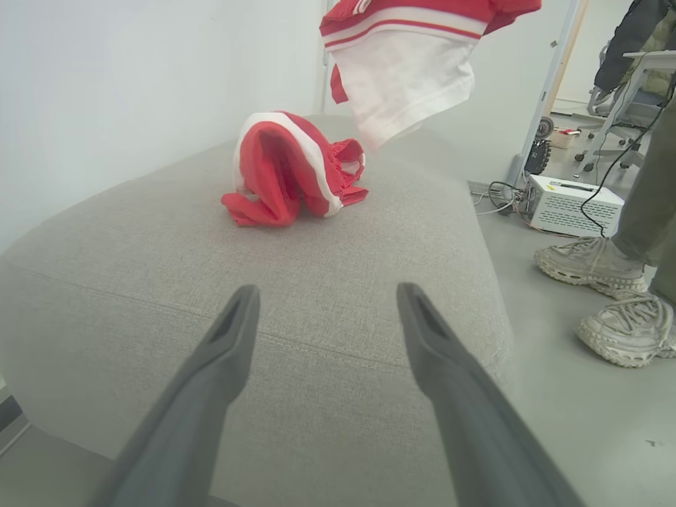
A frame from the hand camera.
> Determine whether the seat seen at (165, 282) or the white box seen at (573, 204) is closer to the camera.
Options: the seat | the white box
the seat
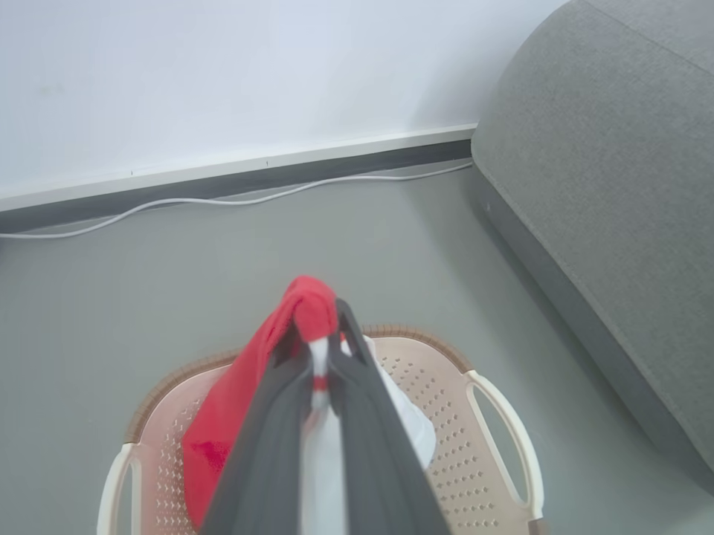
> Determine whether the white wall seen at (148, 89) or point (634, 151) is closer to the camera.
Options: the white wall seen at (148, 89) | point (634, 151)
point (634, 151)
